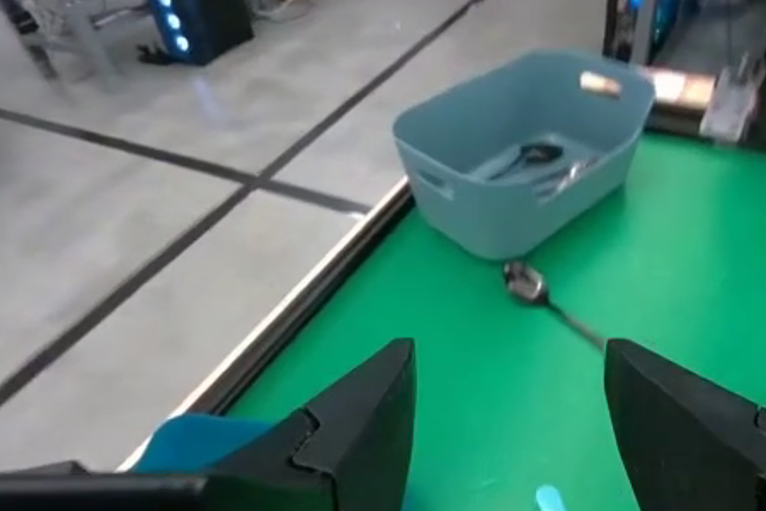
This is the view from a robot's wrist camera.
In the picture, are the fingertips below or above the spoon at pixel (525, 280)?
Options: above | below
below
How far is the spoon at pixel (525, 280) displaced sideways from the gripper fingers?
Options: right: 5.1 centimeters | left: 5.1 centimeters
right: 5.1 centimeters
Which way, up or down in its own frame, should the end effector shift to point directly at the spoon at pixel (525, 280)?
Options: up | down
down
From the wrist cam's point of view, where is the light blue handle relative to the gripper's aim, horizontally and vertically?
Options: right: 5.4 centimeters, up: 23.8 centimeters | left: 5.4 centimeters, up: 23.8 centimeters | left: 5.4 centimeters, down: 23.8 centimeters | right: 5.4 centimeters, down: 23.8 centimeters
right: 5.4 centimeters, down: 23.8 centimeters
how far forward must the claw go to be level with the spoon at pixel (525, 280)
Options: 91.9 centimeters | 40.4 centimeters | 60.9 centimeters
40.4 centimeters
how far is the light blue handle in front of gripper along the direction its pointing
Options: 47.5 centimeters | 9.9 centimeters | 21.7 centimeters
21.7 centimeters
